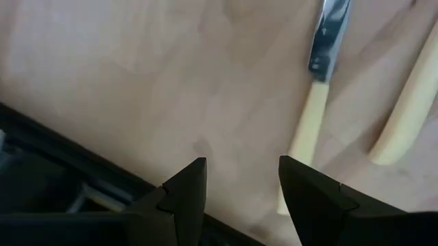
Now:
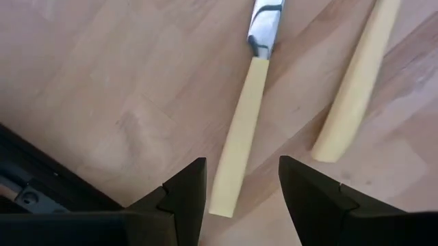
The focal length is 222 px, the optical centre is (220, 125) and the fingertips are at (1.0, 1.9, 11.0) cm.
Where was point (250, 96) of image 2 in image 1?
[312, 113]
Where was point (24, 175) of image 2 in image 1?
[123, 194]
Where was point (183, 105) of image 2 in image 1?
[248, 128]
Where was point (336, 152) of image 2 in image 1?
[396, 152]
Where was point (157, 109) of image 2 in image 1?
[227, 134]
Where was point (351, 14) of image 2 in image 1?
[414, 27]
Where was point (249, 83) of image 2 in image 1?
[310, 102]
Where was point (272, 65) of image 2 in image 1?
[332, 84]
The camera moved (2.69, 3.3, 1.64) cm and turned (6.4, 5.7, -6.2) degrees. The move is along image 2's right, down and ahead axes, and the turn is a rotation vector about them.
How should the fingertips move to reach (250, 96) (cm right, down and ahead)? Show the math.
Same point in image 1: (312, 113)
Lens distortion: small
With the camera's turn undone = (312, 113) rotated by (-6.4, -5.7, 6.2) degrees = (287, 146)
Parallax in y = 146 − 96 = 50 px
Pixels from centre = 146 − 125 = 21 px
Depth = (focal length × move down − pixels from centre × move ahead) ÷ parallax = (222 × 3.3 − 21 × 1.64) ÷ 50 = (732.6 − 34.44) ÷ 50 = 698.16 ÷ 50 = 14.0 cm
Right of the camera = (x − centre x) × depth ÷ focal length = (250 − 220) × 14.0 ÷ 222 = 1.9 cm
Down from the camera = (y − centre y) × depth ÷ focal length = (96 − 125) × 14.0 ÷ 222 = -1.8 cm
Offset = (right, down, depth) − fingertips = (1.9, -1.8, 14.0) − (1.0, 1.9, 11.0) = (0.9, -3.7, 3.0) cm
If I closed now, would that point be between the fingertips? no
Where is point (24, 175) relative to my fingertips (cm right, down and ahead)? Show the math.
Same point in image 1: (123, 194)
Lens distortion: small
With the camera's turn undone = (123, 194) rotated by (-6.4, -5.7, 6.2) degrees = (82, 213)
Parallax in x = 82 − 24 = 58 px
Pixels from centre = 82 − 220 = -138 px
Depth = (focal length × move right − pixels from centre × move ahead) ÷ parallax = (222 × 2.69 − (-138) × 1.64) ÷ 58 = (597.18 − (-226.32)) ÷ 58 = 823.5 ÷ 58 = 14.2 cm
Right of the camera ≈ -12.7 cm
Down from the camera ≈ 3.2 cm
Offset = (right, down, depth) − fingertips = (-12.7, 3.2, 14.2) − (1.0, 1.9, 11.0) = (-13.7, 1.3, 3.2) cm
If I closed now, would that point be between the fingertips? no
